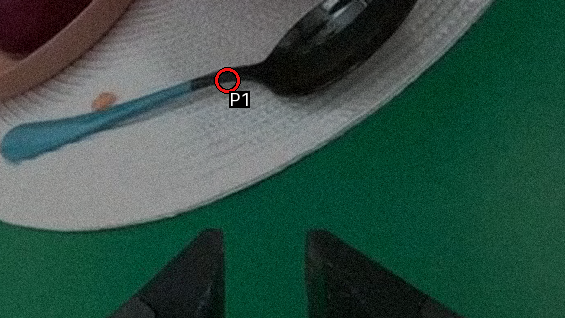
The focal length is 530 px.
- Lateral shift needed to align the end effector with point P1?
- left: 0.4 centimetres
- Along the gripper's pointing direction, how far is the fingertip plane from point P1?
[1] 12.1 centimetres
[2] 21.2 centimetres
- 1
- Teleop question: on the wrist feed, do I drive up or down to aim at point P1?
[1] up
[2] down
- 1
